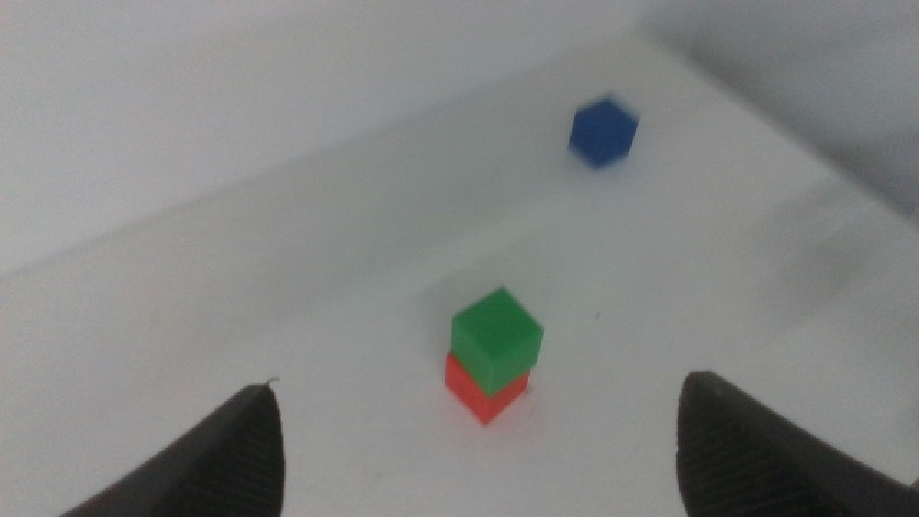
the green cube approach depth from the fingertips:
31.6 cm
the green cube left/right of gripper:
Right
